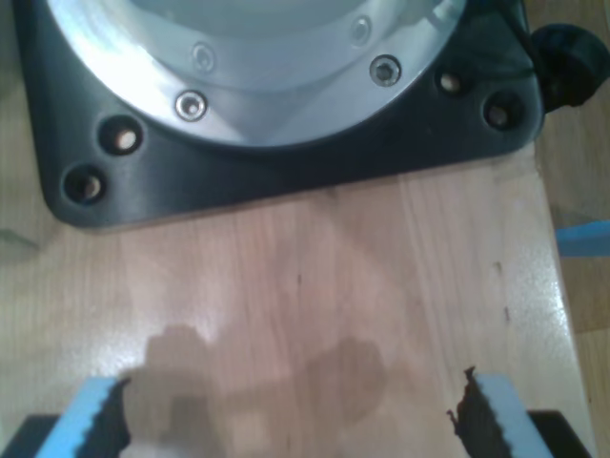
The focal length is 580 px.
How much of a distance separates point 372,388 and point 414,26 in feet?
0.335

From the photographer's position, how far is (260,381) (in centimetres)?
17.1

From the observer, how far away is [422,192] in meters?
0.176

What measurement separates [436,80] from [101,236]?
0.343 ft

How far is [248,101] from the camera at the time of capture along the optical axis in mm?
139

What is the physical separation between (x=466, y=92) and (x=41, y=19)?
0.413 ft

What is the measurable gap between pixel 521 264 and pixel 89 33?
0.139 m

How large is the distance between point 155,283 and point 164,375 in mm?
27

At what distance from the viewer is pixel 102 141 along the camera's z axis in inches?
6.68

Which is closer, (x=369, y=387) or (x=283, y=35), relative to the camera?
(x=283, y=35)

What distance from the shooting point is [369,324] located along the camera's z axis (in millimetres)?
173

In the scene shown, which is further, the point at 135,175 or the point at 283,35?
the point at 135,175

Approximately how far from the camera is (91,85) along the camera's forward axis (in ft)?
0.555

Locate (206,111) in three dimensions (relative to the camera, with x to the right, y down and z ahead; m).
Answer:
(-0.026, -0.032, 0.153)

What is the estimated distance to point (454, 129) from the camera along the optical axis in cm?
17.3

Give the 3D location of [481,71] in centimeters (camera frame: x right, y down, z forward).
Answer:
(5.2, -4.8, 17.4)

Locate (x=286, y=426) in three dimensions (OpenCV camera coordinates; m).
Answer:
(-0.006, 0.056, 0.171)

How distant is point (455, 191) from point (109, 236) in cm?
10.4

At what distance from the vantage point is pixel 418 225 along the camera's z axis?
0.175 metres

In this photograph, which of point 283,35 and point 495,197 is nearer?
point 283,35

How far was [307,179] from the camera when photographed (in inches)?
6.63
